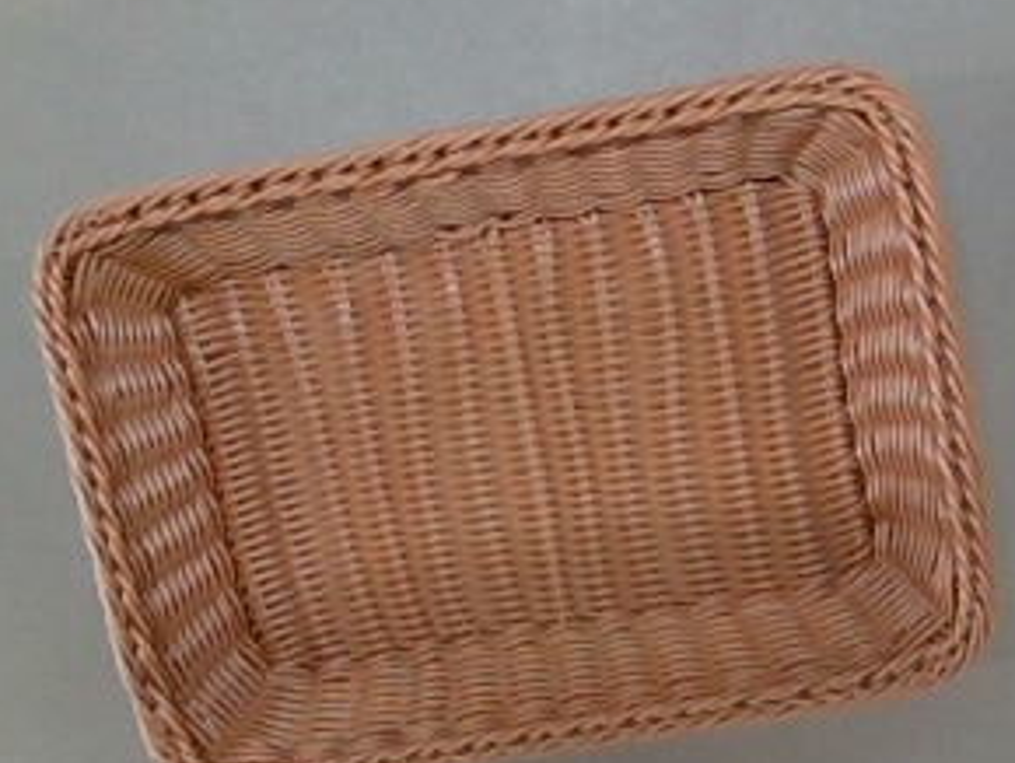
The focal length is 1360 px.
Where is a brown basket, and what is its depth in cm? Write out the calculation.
Pixel: (505, 148)
Edge pixels: (82, 520), (963, 359)
Size in pixels = sqrt((963 - 82)^2 + (520 - 359)^2) = 896 px
True size ≈ 34.7 cm
Distance from the camera = focal length * true size / size in pixels = 1360 * 34.7 / 896 = 52.7 cm
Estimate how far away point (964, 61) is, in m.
0.561
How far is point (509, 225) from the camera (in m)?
0.568
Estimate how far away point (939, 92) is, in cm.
56.3
